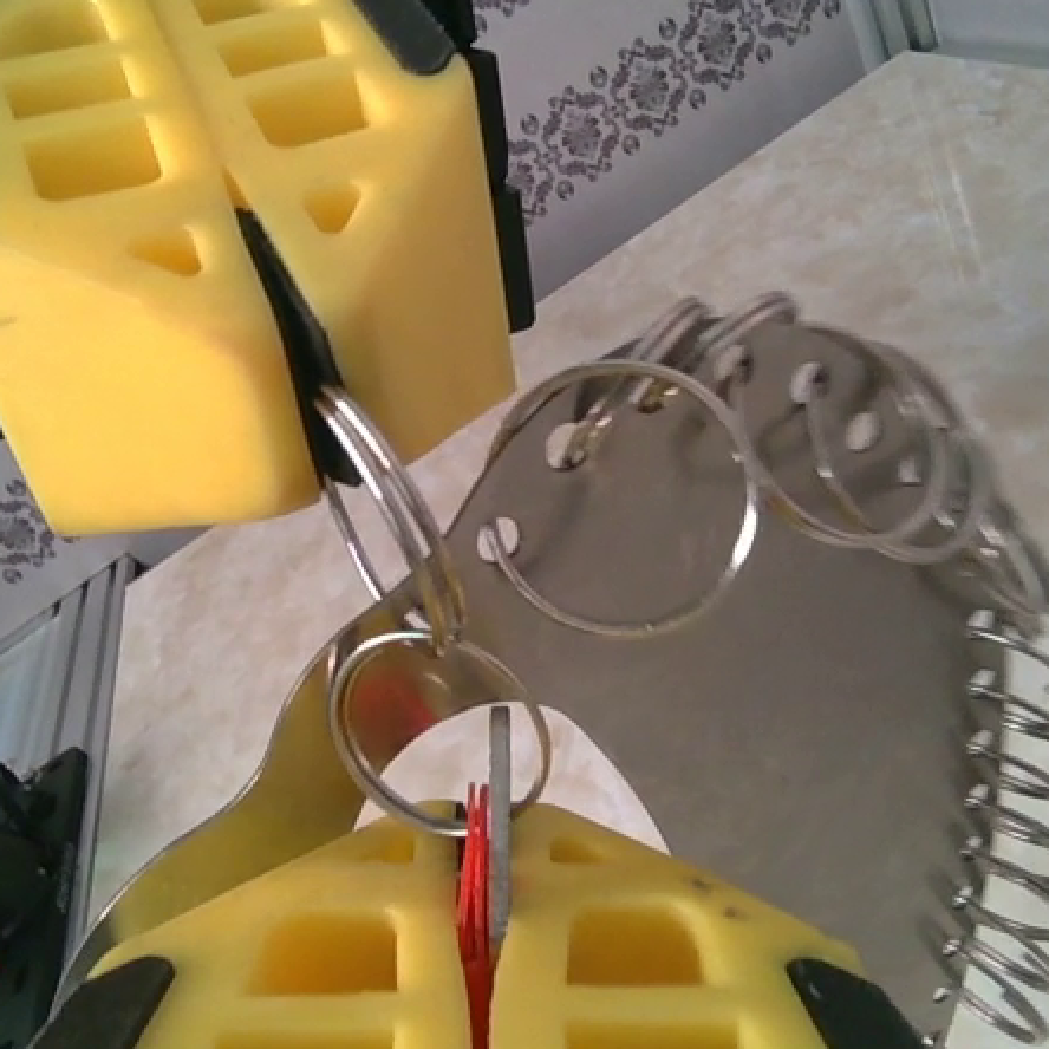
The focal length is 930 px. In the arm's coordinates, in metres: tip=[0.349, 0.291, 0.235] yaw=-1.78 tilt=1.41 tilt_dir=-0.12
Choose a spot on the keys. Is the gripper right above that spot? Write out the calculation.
Keys: at (480, 889)
Where the gripper would land: below the image
Gap right in the image ≈ 0.007 m
Gap up in the image ≈ -0.014 m, ignoring height (the point only appears above the landing spot because of the viewpoint)
Image right, in the arm's axes = (cos(yaw), sin(yaw)) = (cos(-1.78), sin(-1.78)) = (-0.208, -0.978)
Image up, in the arm's axes = (-sin(yaw), cos(yaw)) = (0.978, -0.208)
Move = gap right × image right + gap up × image up = 0.007 × (-0.208, -0.978) + (-0.014) × (0.978, -0.208) = (-0.015, -0.004) m
Goal = tip + move = (0.349, 0.291) + (-0.015, -0.004) = (0.334, 0.287) m
Length of the move = √((-0.015)² + (-0.004)²) = 0.016 m
Lined up (within 0.02 m)? 0.016 < 0.02, so yes
